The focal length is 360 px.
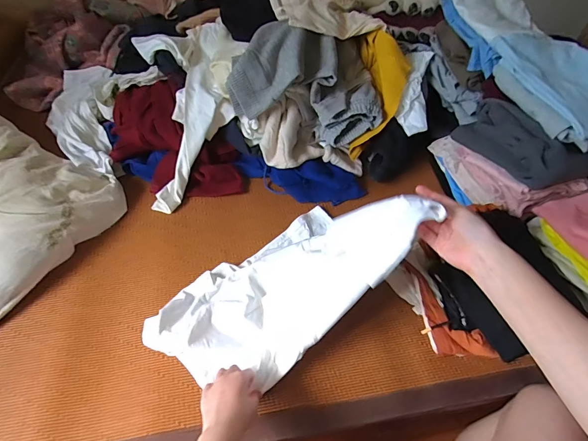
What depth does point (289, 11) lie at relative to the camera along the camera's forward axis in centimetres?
88.9

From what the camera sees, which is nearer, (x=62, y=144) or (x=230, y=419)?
(x=230, y=419)

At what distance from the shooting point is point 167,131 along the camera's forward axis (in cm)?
86.9

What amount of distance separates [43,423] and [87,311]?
0.615ft

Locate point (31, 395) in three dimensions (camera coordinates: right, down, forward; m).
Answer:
(-0.429, 0.286, 0.587)

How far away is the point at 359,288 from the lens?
1.889ft

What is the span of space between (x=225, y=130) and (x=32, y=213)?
45.1 cm

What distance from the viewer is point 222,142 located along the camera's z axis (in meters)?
0.908

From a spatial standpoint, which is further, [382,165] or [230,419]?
[382,165]

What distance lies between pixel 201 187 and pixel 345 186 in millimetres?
362

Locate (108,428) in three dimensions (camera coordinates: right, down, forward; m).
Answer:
(-0.288, 0.323, 0.558)

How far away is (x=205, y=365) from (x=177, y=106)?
59.5 centimetres

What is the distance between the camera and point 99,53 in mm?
1159

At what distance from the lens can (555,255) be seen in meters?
0.720

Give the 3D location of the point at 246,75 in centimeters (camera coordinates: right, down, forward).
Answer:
(-11.1, -33.5, 82.8)

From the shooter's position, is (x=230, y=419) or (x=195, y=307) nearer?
(x=230, y=419)

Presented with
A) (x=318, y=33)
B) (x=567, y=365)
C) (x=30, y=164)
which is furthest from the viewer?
(x=318, y=33)

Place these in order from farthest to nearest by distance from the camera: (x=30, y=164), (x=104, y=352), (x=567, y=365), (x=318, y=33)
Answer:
(x=318, y=33) → (x=30, y=164) → (x=104, y=352) → (x=567, y=365)

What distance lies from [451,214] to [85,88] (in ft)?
3.597

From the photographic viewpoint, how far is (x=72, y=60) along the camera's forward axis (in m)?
1.141

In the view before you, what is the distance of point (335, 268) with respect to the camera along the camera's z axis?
0.615m

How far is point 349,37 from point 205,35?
38.2cm

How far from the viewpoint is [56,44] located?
110.0cm
